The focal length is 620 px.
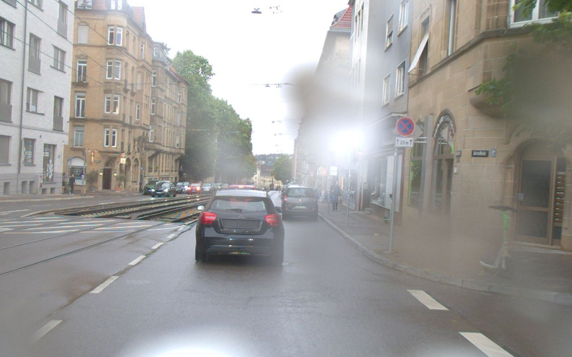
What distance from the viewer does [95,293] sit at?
8.41m

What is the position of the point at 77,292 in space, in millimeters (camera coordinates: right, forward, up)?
(-2883, 8432, -1499)

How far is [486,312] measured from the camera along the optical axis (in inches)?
313

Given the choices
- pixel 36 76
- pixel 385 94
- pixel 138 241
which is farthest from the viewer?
pixel 36 76

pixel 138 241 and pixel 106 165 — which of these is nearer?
pixel 138 241

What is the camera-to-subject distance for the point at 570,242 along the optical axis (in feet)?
49.2

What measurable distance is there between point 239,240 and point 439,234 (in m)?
9.84

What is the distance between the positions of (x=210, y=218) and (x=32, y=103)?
36.1m

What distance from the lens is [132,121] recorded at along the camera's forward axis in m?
72.2

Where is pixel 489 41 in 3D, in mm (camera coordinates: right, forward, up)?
(5145, 15776, 3306)

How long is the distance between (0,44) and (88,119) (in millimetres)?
27576

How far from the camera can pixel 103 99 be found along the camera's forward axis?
215ft

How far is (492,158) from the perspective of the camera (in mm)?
16523

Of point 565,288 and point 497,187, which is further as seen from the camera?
point 497,187

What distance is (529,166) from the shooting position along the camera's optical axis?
1622 centimetres

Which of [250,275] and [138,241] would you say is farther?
[138,241]

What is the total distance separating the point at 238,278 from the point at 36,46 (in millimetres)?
39615

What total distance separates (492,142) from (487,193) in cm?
131

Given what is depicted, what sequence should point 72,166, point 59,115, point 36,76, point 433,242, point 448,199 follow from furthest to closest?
point 72,166 → point 59,115 → point 36,76 → point 448,199 → point 433,242

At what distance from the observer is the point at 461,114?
58.1 ft

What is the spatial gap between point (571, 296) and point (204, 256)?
6.17m

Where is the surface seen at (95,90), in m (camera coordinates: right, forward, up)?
(-20.38, 65.51, 8.99)

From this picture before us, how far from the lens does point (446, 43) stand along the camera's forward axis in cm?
2010
